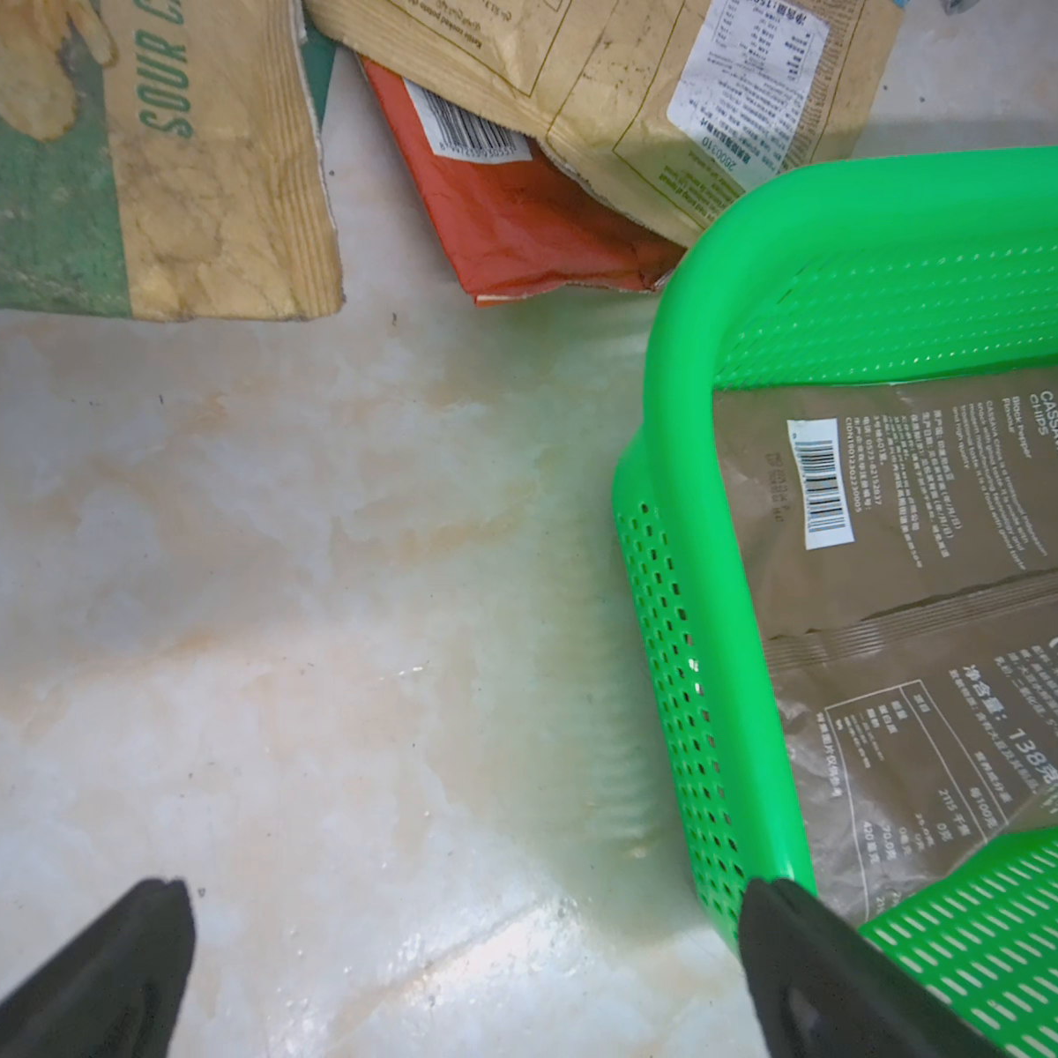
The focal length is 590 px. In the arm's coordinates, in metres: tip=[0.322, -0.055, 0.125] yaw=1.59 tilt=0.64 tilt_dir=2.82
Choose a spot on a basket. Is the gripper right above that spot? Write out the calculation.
Basket: at (889, 270)
Spot straight below the gripper: (367, 758)
Offset right in the image ≈ 0.143 m
Offset up in the image ≈ 0.138 m
Image right, in the arm's axes = (cos(yaw), sin(yaw)) = (cos(1.59), sin(1.59)) = (-0.019, 1.000)
Image up, in the arm's axes = (-sin(yaw), cos(yaw)) = (-1.000, -0.019)
Move = offset right · image right + offset up · image up = 0.143 · (-0.019, 1.000) + 0.138 · (-1.000, -0.019) = (-0.141, 0.140) m
New position = tip + move = (0.322, -0.055) + (-0.141, 0.140) = (0.181, 0.085) m
Length of the move = √((-0.141)² + 0.140²) = 0.199 m
Lined up (within 0.02 m)? 0.199 ≥ 0.02, so no
